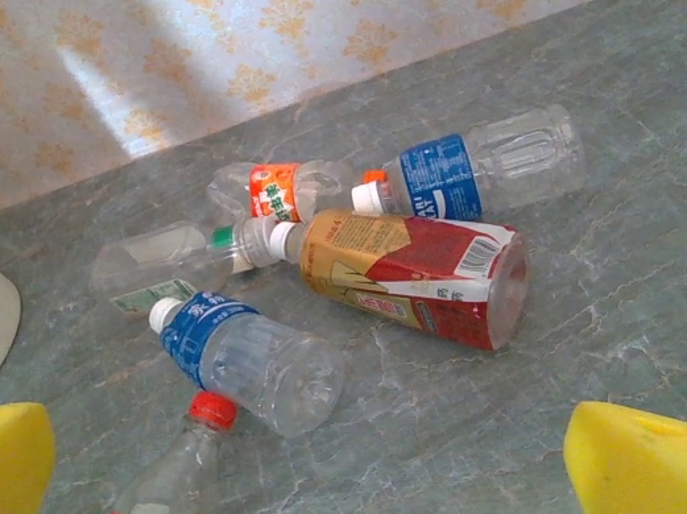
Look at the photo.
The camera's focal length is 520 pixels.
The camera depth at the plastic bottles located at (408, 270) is 0.31m.
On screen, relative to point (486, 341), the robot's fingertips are lower.
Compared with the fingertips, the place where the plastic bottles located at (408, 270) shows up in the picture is higher.
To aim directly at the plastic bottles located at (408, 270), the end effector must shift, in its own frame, down.
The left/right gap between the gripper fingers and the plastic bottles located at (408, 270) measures 0.06m to the right.
